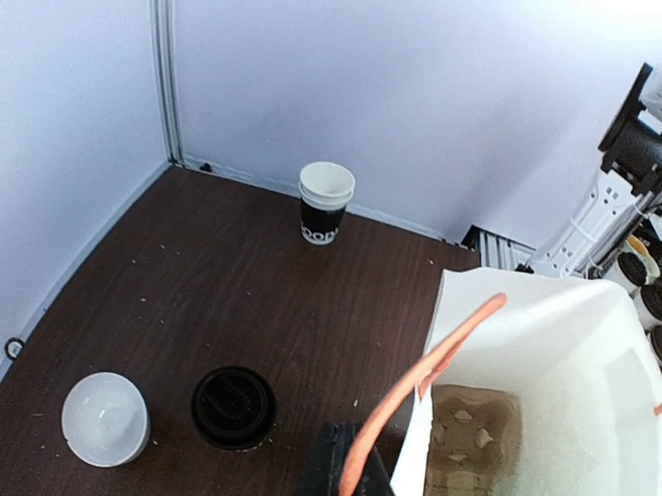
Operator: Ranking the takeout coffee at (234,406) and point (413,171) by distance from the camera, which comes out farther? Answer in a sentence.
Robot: Comparing the takeout coffee at (234,406) with point (413,171), the object at greater depth is point (413,171).
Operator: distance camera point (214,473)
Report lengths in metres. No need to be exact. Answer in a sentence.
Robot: From the lens, point (214,473) is about 0.35 meters away.
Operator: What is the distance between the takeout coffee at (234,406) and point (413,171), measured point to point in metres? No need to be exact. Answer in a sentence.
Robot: The 3D distance between the takeout coffee at (234,406) and point (413,171) comes to 0.54 meters.
